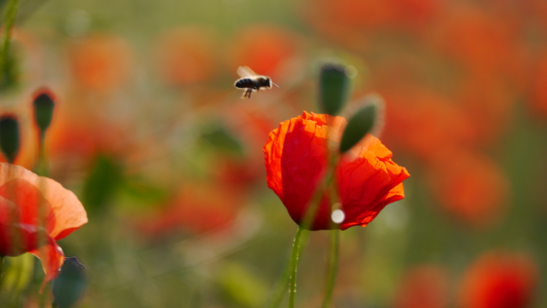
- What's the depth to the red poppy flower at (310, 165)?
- 30.5 cm.
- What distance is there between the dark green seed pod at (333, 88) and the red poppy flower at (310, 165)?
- 3.4 cm.
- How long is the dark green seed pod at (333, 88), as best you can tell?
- 1.9 cm.
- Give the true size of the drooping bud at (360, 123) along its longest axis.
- 2.4 cm.
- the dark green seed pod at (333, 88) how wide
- 1.1 cm.
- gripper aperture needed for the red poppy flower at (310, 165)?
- 5.3 cm.
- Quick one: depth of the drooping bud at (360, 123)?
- 29.9 cm.
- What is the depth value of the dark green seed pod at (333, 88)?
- 32.0 cm.
